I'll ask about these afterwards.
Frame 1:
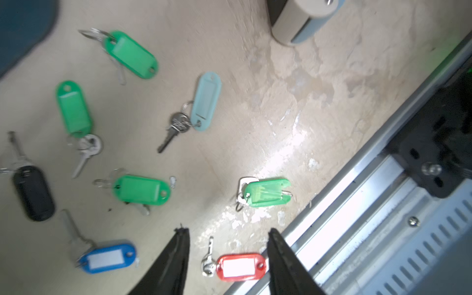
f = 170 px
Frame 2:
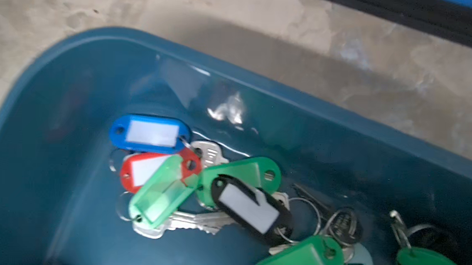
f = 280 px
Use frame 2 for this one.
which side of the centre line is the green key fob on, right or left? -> left
